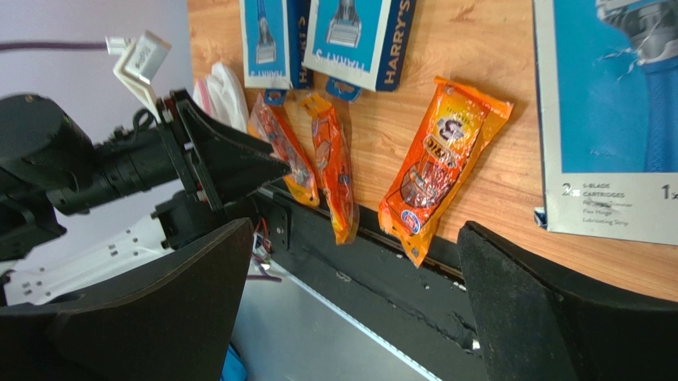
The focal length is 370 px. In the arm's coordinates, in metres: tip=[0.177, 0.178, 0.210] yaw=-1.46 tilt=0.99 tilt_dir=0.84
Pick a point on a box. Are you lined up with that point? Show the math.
Box: at (630, 31)
Spot straight below the gripper: (541, 166)
Error right in the picture ~ 0.053 m
Error up in the picture ~ 0.088 m
Picture right, in the arm's axes = (cos(yaw), sin(yaw)) = (cos(-1.46), sin(-1.46)) = (0.111, -0.994)
Picture up, in the arm's axes = (-sin(yaw), cos(yaw)) = (0.994, 0.111)
Move = error right * picture right + error up * picture up = 0.053 * (0.111, -0.994) + 0.088 * (0.994, 0.111) = (0.093, -0.043) m
Target = tip + move = (0.177, 0.178) + (0.093, -0.043) = (0.270, 0.135) m
Length of the move = sqrt(0.093**2 + (-0.043)**2) = 0.102 m
Lined up (within 0.02 m)? 0.102 >= 0.02, so no
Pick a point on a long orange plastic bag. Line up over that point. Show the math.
Long orange plastic bag: at (467, 116)
Spot straight below the gripper: (541, 166)
Error right in the picture ~ -0.053 m
Error up in the picture ~ 0.039 m
Picture right, in the arm's axes = (cos(yaw), sin(yaw)) = (cos(-1.46), sin(-1.46)) = (0.111, -0.994)
Picture up, in the arm's axes = (-sin(yaw), cos(yaw)) = (0.994, 0.111)
Move = error right * picture right + error up * picture up = -0.053 * (0.111, -0.994) + 0.039 * (0.994, 0.111) = (0.033, 0.057) m
Target = tip + move = (0.177, 0.178) + (0.033, 0.057) = (0.210, 0.235) m
Length of the move = sqrt(0.033**2 + 0.057**2) = 0.066 m
Lined up to begin with (within 0.02 m)? 0.066 >= 0.02, so no
